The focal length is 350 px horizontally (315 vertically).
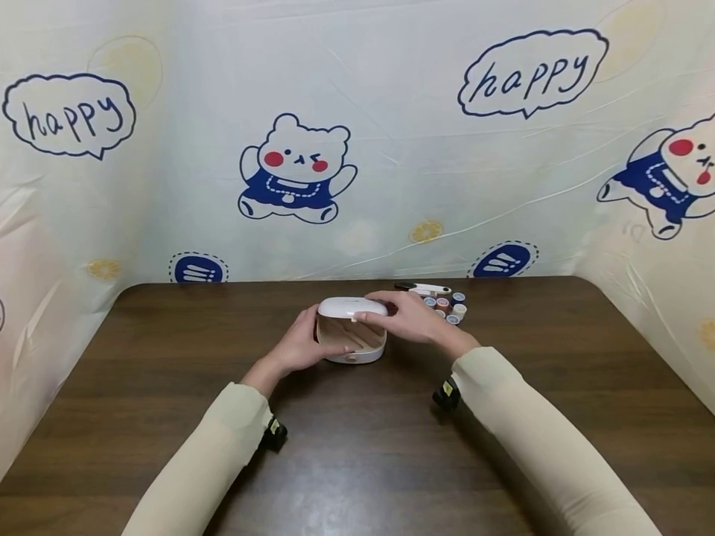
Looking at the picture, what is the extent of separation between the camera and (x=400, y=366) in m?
0.599

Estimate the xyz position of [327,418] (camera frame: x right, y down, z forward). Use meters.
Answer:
(-0.045, 0.248, 0.518)

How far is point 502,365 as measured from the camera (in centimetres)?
45.3

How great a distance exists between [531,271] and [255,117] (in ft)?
2.158

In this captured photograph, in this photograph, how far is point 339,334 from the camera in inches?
23.48

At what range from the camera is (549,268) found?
2.635ft

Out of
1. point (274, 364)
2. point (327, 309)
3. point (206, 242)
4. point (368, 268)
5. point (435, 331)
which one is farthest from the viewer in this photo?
point (368, 268)

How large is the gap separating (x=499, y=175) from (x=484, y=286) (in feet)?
1.009

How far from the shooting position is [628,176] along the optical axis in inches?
25.63

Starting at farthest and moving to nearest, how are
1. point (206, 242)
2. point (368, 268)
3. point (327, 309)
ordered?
point (368, 268) > point (206, 242) > point (327, 309)

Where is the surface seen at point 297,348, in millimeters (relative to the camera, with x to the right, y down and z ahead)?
(-88, 130, 505)

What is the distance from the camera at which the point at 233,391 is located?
1.387 feet

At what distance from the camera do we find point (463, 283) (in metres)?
0.825

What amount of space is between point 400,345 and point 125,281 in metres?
0.584

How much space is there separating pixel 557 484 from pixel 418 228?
44.3cm

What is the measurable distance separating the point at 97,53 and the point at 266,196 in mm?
291

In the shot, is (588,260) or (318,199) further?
(588,260)

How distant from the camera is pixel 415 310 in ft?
1.747

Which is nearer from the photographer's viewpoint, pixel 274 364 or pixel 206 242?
pixel 274 364

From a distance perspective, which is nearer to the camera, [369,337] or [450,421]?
[450,421]

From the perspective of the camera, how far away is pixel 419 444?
0.500 meters

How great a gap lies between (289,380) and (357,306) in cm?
17.4

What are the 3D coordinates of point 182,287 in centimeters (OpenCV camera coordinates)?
(-39.1, 4.8, 74.9)
